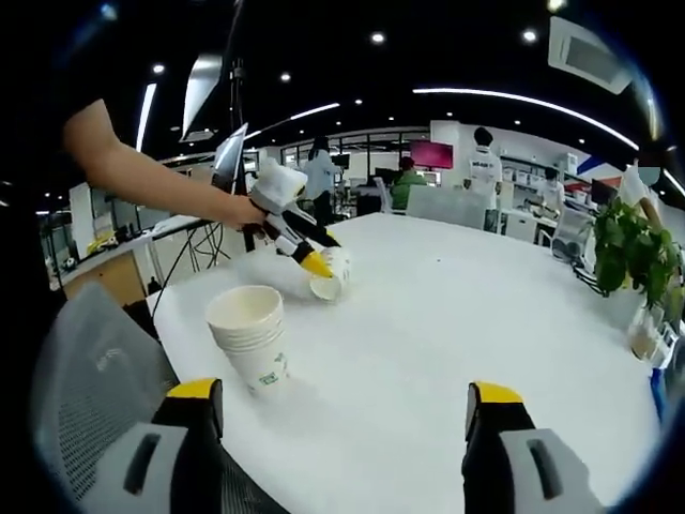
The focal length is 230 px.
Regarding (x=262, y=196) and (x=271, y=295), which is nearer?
(x=271, y=295)

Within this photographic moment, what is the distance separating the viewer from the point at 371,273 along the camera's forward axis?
52.0 cm

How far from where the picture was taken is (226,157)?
1.972ft

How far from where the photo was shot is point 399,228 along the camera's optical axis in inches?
36.57

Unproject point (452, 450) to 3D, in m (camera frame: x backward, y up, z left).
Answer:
(-0.148, -0.166, -0.104)

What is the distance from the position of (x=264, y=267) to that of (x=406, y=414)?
48.7 cm

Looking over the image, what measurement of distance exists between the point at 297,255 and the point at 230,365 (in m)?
0.189

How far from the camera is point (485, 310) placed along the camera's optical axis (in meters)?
0.364

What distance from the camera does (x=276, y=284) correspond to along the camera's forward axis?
474 millimetres

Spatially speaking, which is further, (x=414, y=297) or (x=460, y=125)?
(x=460, y=125)

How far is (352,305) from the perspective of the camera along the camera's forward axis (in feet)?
1.297

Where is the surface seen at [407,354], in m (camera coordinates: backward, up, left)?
(-0.280, -0.106, -0.085)

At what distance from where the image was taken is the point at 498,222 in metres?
2.064

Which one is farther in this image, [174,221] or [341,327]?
[174,221]

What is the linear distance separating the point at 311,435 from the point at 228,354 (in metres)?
0.111

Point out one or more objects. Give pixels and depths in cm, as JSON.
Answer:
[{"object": "tabletop", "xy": [450, 321], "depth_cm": 34.1}]

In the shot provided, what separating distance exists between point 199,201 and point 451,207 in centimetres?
112.8

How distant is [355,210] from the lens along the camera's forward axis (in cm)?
462.8
